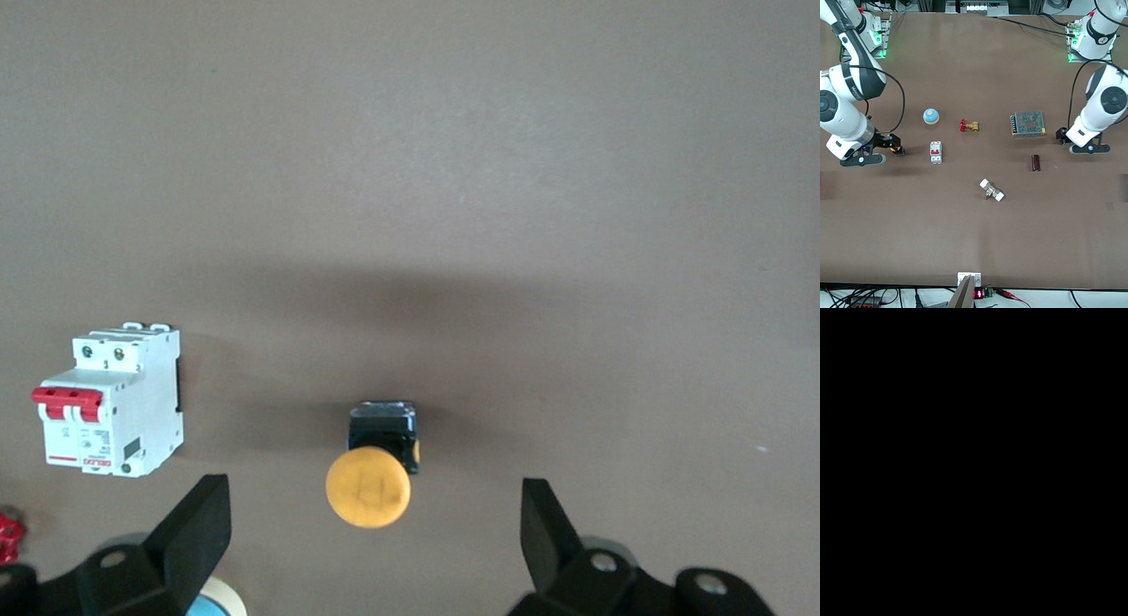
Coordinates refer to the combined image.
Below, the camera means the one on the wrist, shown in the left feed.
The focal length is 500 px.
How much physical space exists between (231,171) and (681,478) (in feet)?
1.054

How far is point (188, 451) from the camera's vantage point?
1.030ft

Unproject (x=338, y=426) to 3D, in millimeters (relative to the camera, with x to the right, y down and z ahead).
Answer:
(-46, 72, 305)

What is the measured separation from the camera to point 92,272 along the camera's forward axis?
29.7 centimetres

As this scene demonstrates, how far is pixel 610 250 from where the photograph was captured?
0.276 m

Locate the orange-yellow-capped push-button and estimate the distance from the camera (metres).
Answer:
[372,472], 0.227 metres

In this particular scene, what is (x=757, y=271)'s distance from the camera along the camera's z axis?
0.898 feet

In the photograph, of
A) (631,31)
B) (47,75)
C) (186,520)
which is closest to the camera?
(186,520)

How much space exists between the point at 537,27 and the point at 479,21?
3.0 centimetres

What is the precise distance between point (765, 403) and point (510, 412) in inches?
5.81

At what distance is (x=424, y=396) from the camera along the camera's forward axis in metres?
0.298

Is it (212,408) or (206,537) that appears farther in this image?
(212,408)

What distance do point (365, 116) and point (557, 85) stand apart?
0.341 ft

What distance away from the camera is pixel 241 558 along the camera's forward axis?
0.325m

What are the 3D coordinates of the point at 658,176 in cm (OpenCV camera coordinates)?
(13.4, -7.3, 26.8)

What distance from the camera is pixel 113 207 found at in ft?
0.949

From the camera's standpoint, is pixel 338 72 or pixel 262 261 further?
pixel 262 261

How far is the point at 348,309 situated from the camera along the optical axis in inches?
11.47
